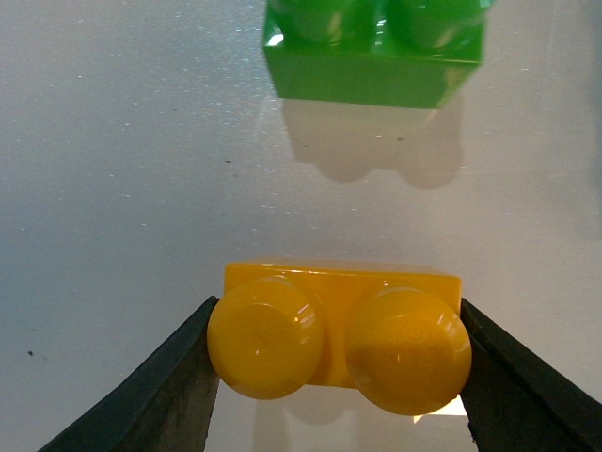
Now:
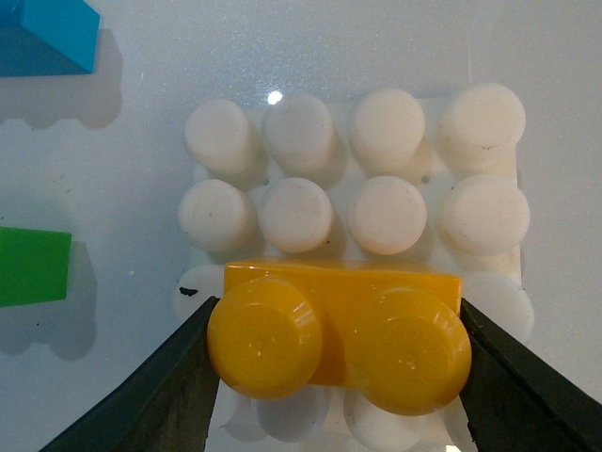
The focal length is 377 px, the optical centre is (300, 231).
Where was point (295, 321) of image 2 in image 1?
moved
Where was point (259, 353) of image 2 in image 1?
moved
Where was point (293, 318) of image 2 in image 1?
moved
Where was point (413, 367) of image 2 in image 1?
moved
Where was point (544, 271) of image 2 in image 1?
out of view
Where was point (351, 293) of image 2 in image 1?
moved
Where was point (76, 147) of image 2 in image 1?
out of view
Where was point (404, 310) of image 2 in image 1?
moved
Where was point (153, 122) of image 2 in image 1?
out of view
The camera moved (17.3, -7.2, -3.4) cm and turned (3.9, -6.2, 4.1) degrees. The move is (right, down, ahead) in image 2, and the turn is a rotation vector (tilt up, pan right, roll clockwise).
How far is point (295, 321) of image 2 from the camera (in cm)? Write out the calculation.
In image 1: it moved, so can't triangulate
Estimated depth ≈ 7.9 cm
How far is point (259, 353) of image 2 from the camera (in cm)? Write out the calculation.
In image 1: it moved, so can't triangulate
Estimated depth ≈ 7.9 cm
